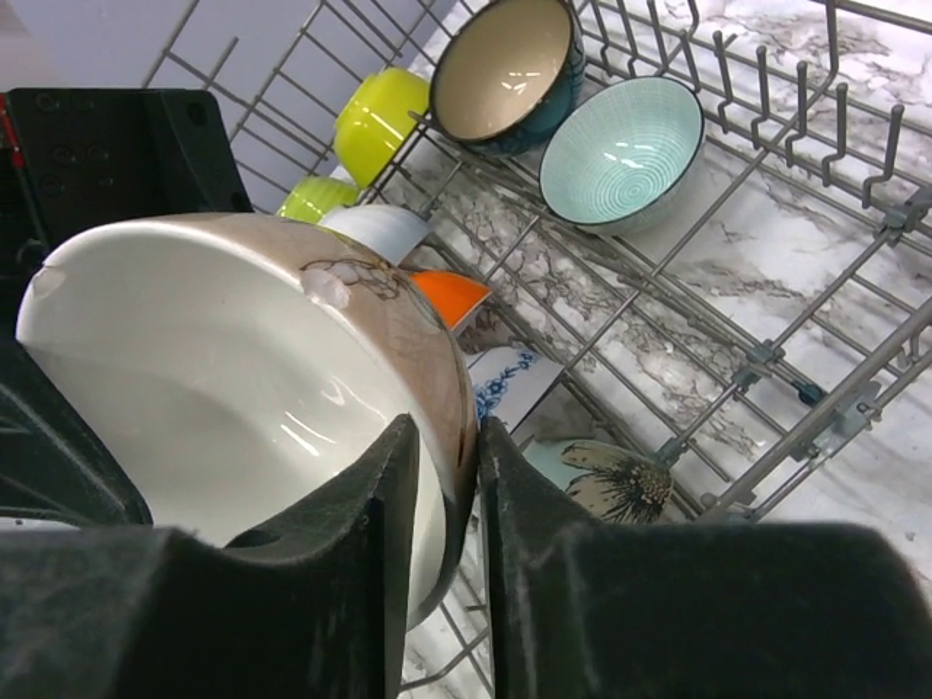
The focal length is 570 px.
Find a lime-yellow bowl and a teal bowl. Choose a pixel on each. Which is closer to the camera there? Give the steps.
Lime-yellow bowl: at (376, 123), depth ≈ 47.6 cm
Teal bowl: at (619, 160), depth ≈ 41.1 cm
Comparison: 41.1 < 47.6
Closer to the camera: teal bowl
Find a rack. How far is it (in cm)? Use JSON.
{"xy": [801, 130], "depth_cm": 38.0}
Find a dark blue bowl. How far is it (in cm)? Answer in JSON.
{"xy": [500, 105], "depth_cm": 43.9}
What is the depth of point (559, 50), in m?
0.404
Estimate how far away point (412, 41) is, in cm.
62.5
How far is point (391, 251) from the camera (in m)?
0.389
